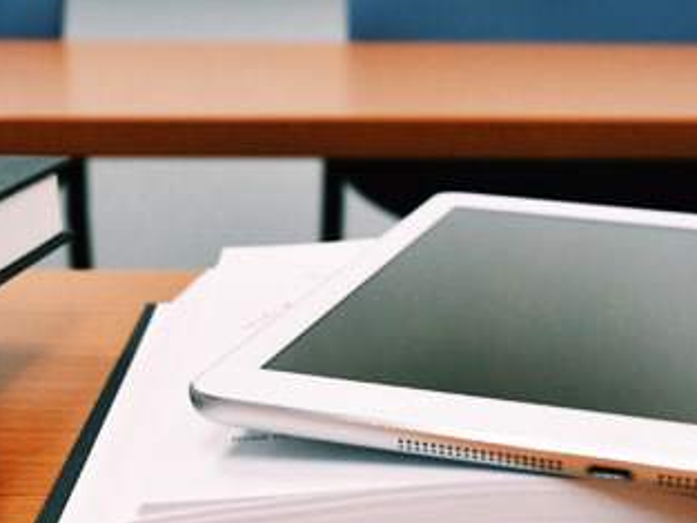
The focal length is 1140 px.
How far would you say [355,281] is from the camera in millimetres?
414

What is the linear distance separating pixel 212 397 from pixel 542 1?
1.29 m

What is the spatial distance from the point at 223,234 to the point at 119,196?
0.74ft

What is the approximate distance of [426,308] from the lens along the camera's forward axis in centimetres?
39

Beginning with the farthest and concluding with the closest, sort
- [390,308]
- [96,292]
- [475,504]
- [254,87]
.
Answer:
[254,87] → [96,292] → [390,308] → [475,504]

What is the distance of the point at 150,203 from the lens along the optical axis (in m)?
2.36

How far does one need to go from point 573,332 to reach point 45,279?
35cm

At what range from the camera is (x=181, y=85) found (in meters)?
1.01

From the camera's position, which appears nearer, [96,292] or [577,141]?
[96,292]

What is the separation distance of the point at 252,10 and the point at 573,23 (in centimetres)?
81

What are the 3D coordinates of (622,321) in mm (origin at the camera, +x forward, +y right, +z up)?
(384, 93, -20)

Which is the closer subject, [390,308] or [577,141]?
[390,308]

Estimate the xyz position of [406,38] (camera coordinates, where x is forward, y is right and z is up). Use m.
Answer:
(1.50, 0.08, 0.29)

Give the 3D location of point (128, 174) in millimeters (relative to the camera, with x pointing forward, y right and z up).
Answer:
(2350, -450, 176)

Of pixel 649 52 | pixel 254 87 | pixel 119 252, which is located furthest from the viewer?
pixel 119 252

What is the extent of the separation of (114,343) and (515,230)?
19cm

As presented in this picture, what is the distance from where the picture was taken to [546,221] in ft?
1.61

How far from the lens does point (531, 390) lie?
0.33 meters

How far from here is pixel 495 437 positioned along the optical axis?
1.00 feet

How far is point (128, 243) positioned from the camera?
239 centimetres

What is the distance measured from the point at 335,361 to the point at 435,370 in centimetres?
3

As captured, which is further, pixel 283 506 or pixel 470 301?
pixel 470 301

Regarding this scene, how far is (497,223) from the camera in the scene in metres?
0.49
